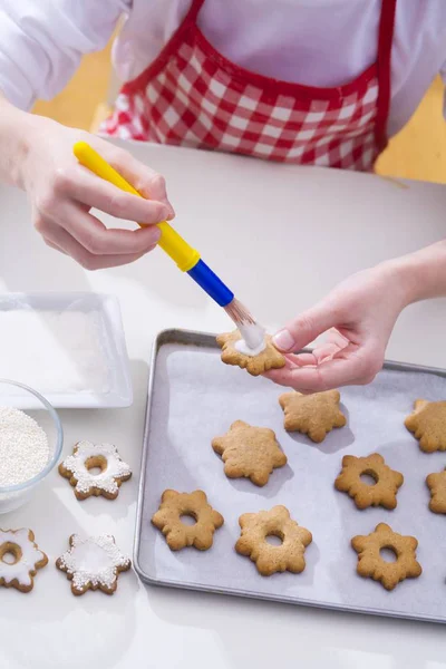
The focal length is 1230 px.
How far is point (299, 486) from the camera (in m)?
0.922
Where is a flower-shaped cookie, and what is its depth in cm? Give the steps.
Pixel: (249, 452)
Edge pixels: (215, 437), (282, 466)
Span in pixels = sqrt((282 - 215)^2 + (466 - 437)^2) = 73 px
Physical span ≈ 5.5 cm
Distance from the camera = focal length * physical span / span in pixels = 1230 * 5.5 / 73 = 92.7 cm
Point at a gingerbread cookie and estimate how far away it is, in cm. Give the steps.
Pixel: (269, 551)
Edge pixels: (239, 520), (304, 561)
Span in pixels = sqrt((304 - 239)^2 + (561 - 520)^2) = 77 px
Physical span ≈ 5.5 cm
Distance from the camera = focal length * physical span / span in pixels = 1230 * 5.5 / 77 = 87.9 cm
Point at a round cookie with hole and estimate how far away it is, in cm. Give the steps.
Pixel: (95, 471)
Edge pixels: (60, 463), (129, 477)
Span in pixels = sqrt((129 - 60)^2 + (477 - 463)^2) = 70 px
Physical span ≈ 5.2 cm
Distance from the camera = focal length * physical span / span in pixels = 1230 * 5.2 / 70 = 91.4 cm
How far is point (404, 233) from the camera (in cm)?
113.3
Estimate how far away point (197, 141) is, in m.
1.173
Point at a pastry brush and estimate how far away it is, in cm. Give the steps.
Pixel: (180, 251)
Edge pixels: (77, 142), (262, 340)
Span in pixels = sqrt((262 - 77)^2 + (340 - 142)^2) = 271 px
Physical span ≈ 18.8 cm
Distance from the camera = focal length * physical span / span in pixels = 1230 * 18.8 / 271 = 85.3 cm
